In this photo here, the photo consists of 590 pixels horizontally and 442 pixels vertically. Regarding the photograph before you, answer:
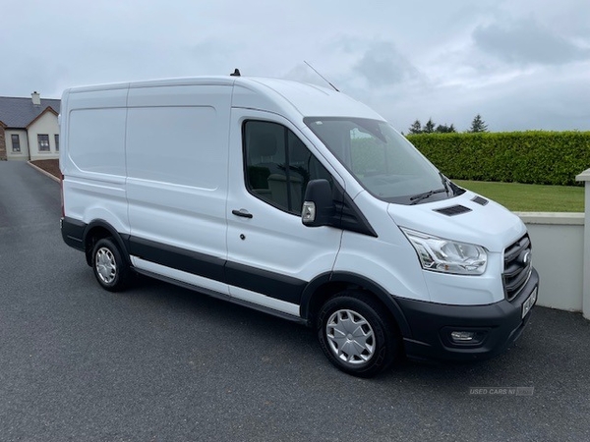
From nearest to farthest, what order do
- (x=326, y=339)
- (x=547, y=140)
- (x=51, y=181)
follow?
1. (x=326, y=339)
2. (x=547, y=140)
3. (x=51, y=181)

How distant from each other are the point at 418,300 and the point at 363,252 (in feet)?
1.73

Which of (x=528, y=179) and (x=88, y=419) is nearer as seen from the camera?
(x=88, y=419)

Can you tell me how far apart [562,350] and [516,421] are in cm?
141

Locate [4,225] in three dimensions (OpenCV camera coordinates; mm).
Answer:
(-6613, 101, 10922)

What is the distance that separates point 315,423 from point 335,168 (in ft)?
6.10

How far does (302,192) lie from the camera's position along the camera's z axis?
3943 millimetres

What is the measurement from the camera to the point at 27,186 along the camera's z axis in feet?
65.3

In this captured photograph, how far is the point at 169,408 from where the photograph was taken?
3.41 metres

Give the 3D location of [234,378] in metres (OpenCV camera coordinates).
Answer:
(-0.48, 1.26, 3.85)

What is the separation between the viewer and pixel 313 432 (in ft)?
10.4

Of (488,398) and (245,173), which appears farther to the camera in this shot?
(245,173)

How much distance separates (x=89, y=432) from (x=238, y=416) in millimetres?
965

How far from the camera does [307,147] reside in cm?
388

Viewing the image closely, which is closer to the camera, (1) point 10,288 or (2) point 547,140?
(1) point 10,288

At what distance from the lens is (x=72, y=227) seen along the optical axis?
20.5ft

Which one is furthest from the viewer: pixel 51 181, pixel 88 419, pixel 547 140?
pixel 51 181

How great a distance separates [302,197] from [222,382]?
5.25ft

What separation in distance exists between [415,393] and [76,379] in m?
2.65

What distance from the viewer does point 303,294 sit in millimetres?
4000

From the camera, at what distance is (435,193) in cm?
406

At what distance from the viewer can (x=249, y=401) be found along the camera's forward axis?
11.6ft

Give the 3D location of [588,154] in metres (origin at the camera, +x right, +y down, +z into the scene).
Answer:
(9.07, -2.05, 14.84)
